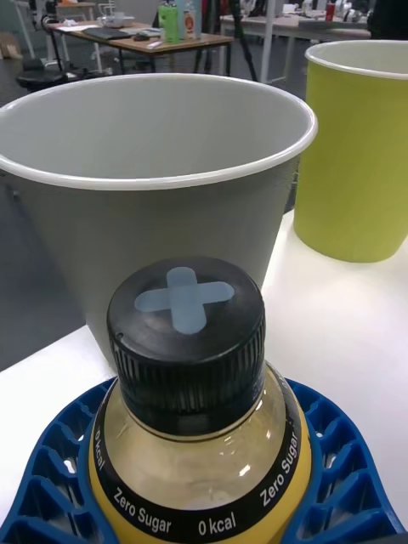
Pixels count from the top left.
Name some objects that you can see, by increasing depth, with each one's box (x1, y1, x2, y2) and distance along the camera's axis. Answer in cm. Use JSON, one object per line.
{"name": "gray paper cup", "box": [0, 74, 317, 358], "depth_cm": 32.7}
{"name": "green paper cup", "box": [294, 41, 408, 262], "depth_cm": 39.8}
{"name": "green bottle", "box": [158, 2, 179, 43], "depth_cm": 190.6}
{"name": "wooden desk", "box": [48, 23, 234, 76], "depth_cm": 209.0}
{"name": "black laptop", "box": [83, 27, 129, 41], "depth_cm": 230.0}

